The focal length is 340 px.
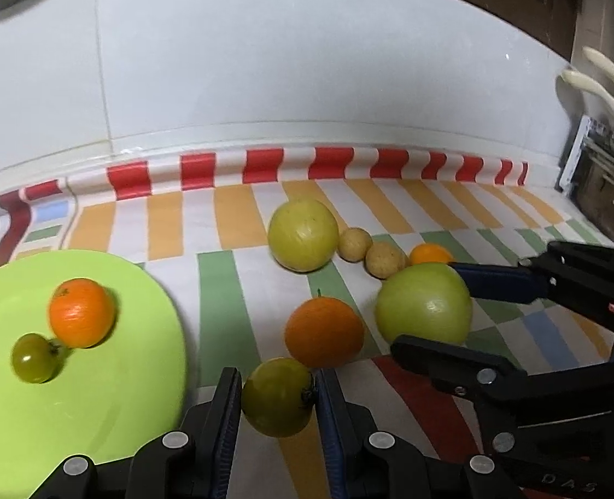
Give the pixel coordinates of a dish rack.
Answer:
(610,178)

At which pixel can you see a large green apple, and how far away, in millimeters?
(424, 306), 140 millimeters

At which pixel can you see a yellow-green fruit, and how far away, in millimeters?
(304, 235), 217 millimeters

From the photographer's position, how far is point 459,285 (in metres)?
0.15

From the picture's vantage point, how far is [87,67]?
232 mm

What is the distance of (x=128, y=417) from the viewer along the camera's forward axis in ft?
0.41

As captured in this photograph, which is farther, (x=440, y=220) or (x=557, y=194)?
(x=557, y=194)

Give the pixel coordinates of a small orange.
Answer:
(431,254)

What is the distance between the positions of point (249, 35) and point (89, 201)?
0.23 meters

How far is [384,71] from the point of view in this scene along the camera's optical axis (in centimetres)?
33.2

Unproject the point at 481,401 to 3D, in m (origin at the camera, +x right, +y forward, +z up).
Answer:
(0.063, 0.097, -0.050)

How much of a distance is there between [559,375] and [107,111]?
376 mm

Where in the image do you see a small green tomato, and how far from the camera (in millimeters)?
[36, 358], 125 millimeters

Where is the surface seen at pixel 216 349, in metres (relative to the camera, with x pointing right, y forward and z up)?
(-0.051, 0.177, -0.056)

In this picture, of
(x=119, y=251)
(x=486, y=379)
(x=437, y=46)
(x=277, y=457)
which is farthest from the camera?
(x=437, y=46)

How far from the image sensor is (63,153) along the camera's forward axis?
269 millimetres

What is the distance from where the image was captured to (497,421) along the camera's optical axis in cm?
8.7

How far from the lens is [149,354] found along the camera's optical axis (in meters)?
0.15

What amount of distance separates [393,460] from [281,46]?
336 mm

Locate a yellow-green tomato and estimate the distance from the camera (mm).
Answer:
(278, 396), 103 mm

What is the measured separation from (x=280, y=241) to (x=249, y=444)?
12.8 cm

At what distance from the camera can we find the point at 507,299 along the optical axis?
0.487 feet

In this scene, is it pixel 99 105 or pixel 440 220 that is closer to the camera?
pixel 99 105
